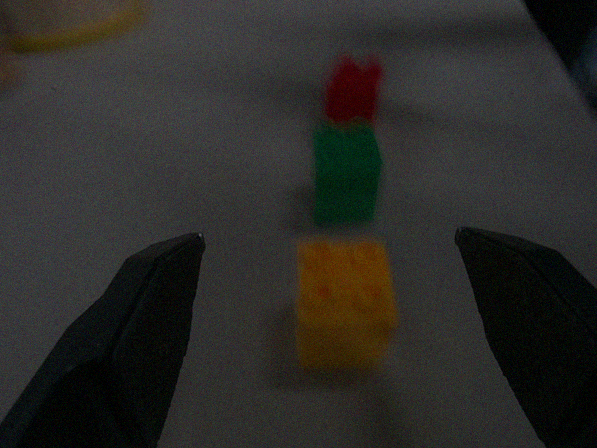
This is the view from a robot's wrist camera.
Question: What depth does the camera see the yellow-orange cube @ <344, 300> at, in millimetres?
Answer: roughly 110 mm

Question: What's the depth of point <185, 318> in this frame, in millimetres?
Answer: roughly 85 mm

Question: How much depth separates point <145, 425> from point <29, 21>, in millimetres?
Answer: roughly 228 mm

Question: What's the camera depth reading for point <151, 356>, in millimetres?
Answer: roughly 66 mm

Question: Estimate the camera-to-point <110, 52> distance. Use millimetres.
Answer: roughly 306 mm

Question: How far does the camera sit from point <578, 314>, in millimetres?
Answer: roughly 60 mm

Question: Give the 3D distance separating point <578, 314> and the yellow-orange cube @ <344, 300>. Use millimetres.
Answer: roughly 60 mm

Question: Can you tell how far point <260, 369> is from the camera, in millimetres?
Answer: roughly 126 mm

